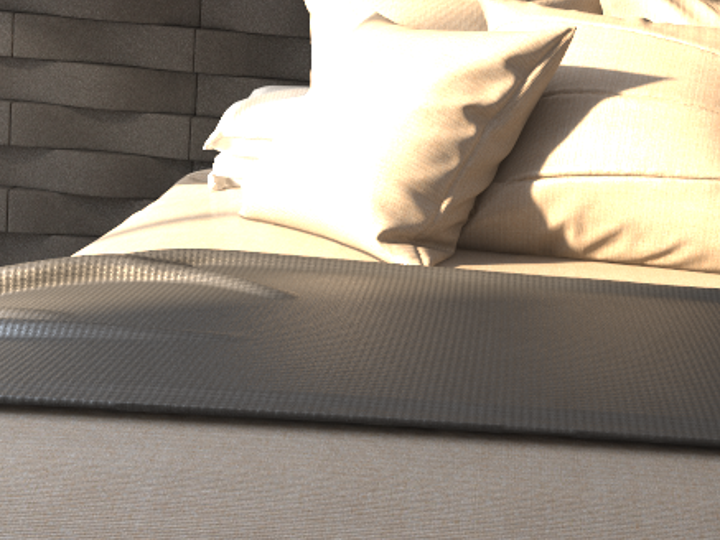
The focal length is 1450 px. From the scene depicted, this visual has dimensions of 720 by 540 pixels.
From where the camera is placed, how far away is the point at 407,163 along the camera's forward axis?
2200 millimetres

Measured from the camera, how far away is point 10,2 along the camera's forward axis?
3389 millimetres

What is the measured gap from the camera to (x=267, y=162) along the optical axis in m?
2.40

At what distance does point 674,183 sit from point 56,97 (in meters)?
1.68

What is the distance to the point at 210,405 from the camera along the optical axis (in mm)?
1465

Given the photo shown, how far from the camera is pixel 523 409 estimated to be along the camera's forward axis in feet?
4.80

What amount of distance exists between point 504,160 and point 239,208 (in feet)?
1.84

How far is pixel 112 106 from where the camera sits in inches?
133

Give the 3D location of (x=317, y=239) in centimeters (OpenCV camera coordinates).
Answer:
(-7, -5, 236)

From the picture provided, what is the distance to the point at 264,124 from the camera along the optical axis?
9.49ft

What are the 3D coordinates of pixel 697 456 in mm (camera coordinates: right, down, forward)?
(334, 187, 1416)

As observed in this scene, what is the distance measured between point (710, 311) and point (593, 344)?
0.28 metres

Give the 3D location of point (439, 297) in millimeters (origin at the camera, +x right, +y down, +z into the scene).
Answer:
(103, 35, 1888)

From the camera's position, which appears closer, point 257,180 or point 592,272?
point 592,272

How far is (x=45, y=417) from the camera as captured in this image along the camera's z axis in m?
1.49

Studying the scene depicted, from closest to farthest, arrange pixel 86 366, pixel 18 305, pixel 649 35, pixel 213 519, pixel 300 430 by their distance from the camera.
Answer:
pixel 213 519 < pixel 300 430 < pixel 86 366 < pixel 18 305 < pixel 649 35

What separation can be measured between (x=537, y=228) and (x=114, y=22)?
1450 mm

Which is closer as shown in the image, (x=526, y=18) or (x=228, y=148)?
(x=526, y=18)

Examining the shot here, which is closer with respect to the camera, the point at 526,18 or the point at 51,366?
the point at 51,366

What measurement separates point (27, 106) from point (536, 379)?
2.12m

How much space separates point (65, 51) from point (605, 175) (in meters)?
1.57

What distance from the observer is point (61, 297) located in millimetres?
1869

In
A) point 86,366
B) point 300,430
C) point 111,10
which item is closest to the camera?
point 300,430
